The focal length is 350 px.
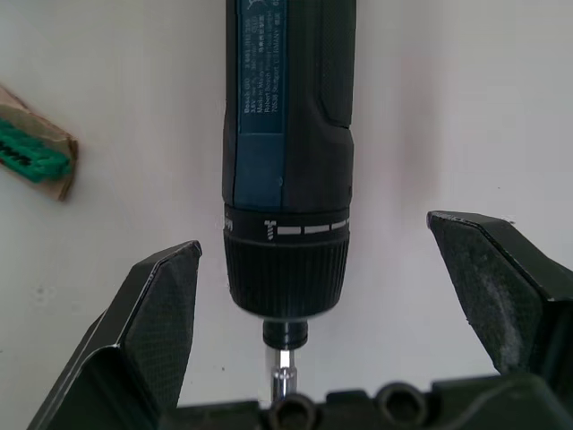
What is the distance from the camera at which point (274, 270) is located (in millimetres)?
104

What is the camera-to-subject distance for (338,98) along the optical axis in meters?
0.10

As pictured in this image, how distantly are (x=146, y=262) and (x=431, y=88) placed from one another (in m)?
0.11

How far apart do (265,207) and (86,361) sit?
57 mm

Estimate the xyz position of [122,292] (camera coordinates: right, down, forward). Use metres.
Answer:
(-0.035, 0.016, 0.072)

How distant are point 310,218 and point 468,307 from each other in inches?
1.85

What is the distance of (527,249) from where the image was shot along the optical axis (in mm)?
70

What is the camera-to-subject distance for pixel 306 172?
9.5cm

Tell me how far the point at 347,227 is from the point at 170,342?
0.193 ft

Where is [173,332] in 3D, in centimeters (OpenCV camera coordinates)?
(-2.7, 2.8, 8.2)

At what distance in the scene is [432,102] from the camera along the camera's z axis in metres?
0.12

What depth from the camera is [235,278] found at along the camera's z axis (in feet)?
0.35

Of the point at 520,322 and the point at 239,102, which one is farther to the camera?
the point at 239,102

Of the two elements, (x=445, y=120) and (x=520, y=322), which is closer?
(x=520, y=322)

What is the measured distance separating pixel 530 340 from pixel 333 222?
5.5 cm

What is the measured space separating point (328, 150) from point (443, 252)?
44mm

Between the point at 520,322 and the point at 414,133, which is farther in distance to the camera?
the point at 414,133

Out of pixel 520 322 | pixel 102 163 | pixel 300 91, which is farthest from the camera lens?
pixel 102 163

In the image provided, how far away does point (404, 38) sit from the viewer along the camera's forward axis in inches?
4.81

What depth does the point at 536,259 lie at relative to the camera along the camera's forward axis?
0.07 meters

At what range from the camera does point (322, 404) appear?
2.39 inches

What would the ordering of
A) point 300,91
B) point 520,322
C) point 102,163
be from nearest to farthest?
point 520,322 < point 300,91 < point 102,163

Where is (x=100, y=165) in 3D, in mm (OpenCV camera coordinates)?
(-77, -20, 140)
